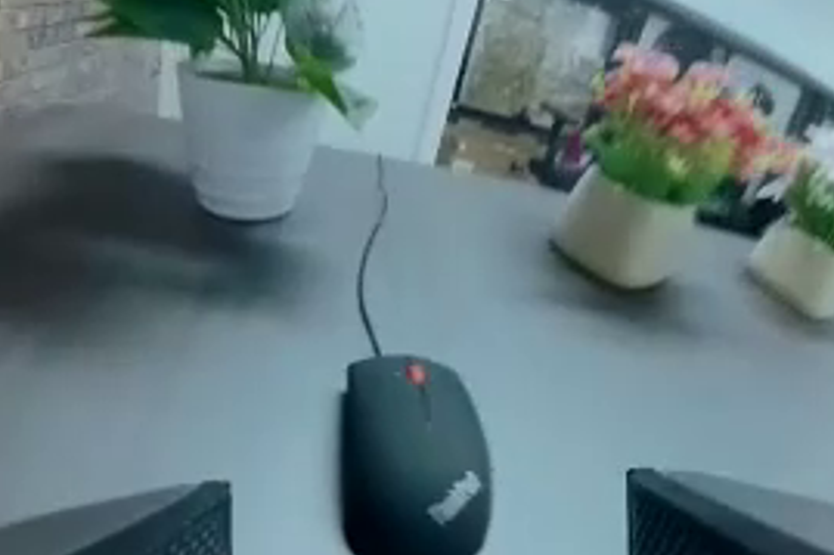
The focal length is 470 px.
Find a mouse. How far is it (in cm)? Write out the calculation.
Position in the image: (413, 441)
Endpoints: (342, 468), (488, 468)
Apparent size = 488 - 342 = 146 px
Actual size ≈ 6.0 cm
Distance from the camera = focal length · actual size / apparent size = 470 · 6.0 / 146 = 19.3 cm
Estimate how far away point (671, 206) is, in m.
0.392
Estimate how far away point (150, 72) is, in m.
1.835
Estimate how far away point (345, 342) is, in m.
0.264
